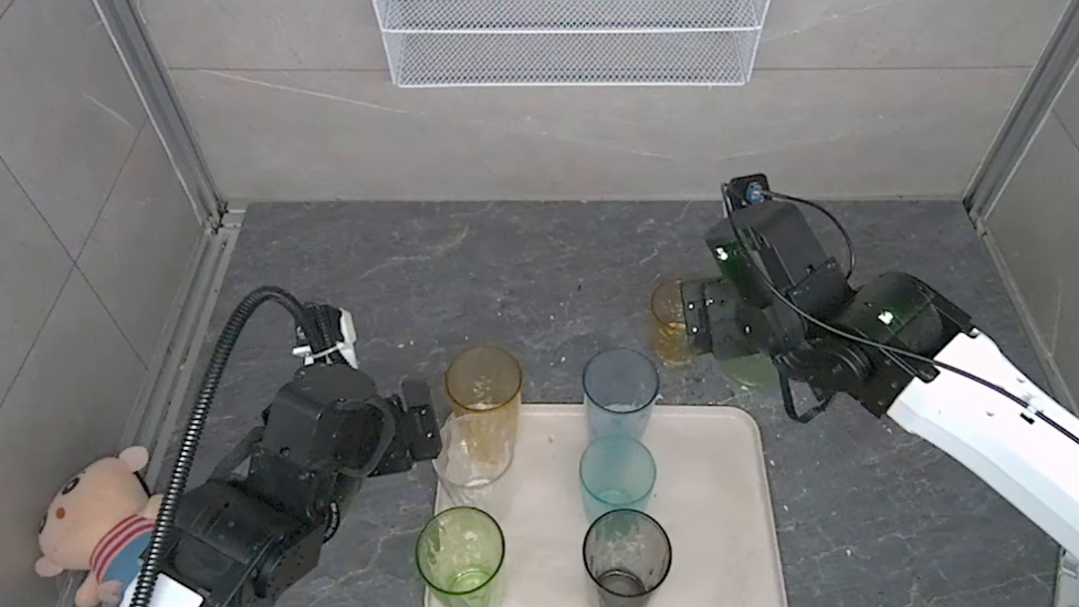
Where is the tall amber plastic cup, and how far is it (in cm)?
(483, 410), 85.2 cm
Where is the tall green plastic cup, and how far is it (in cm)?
(460, 565), 85.2 cm
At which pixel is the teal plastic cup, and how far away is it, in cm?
(607, 481), 91.6 cm
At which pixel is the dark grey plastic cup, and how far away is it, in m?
(628, 553), 0.716 m
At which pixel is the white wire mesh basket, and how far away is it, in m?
(447, 18), 0.906 m
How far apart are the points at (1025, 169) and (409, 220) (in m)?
0.916
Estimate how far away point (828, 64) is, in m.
1.074
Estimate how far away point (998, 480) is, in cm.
47.7
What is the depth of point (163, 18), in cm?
103.0
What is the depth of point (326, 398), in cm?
51.9
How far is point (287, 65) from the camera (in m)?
1.089
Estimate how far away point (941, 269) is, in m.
1.161
